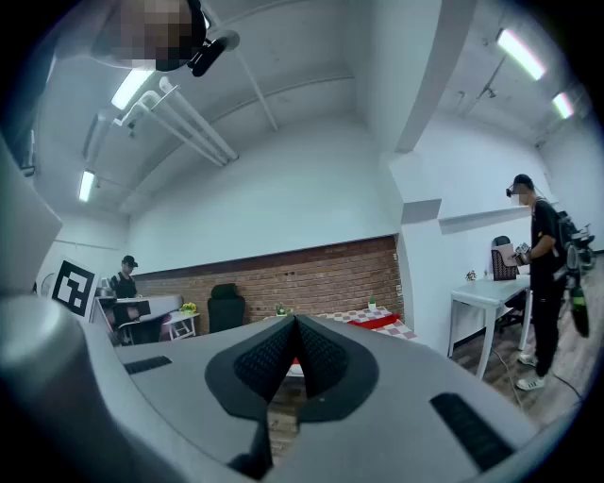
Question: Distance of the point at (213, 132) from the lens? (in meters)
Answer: ~1.19 metres

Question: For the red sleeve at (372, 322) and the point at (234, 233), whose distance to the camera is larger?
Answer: The point at (234, 233)

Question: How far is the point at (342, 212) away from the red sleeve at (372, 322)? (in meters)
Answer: ~0.96 metres

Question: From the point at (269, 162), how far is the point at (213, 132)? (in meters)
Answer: ~0.74 metres

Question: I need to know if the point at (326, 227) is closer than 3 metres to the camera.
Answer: Yes

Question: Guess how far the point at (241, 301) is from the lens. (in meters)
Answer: ~1.44 metres

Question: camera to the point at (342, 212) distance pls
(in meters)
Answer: ~1.28 metres

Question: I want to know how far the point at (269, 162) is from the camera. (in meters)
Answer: ~1.53 metres

